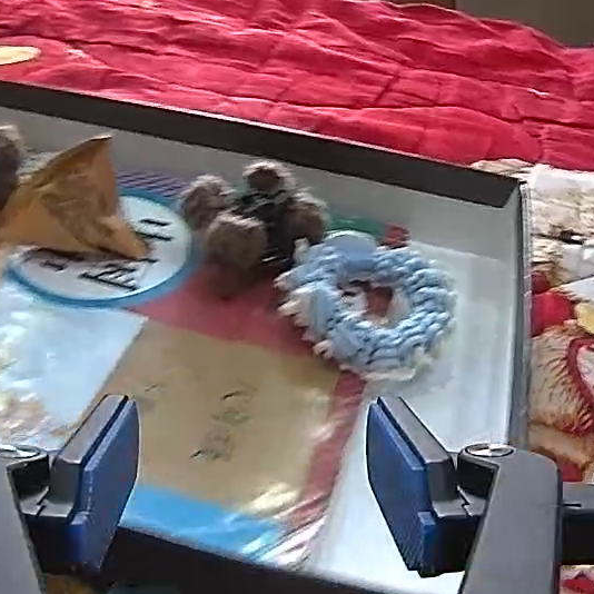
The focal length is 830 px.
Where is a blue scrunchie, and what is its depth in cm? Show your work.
Position in the image: (368, 347)
Edges: (296, 263), (438, 343)
Size in the image = √((438 − 296)² + (343 − 263)²) = 163 px
Actual size ≈ 5.9 cm
Distance from the camera = focal length × actual size / size in the image = 830 × 5.9 / 163 = 30.0 cm
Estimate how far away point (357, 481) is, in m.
0.240
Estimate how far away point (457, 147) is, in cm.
44.5
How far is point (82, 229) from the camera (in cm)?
31.7
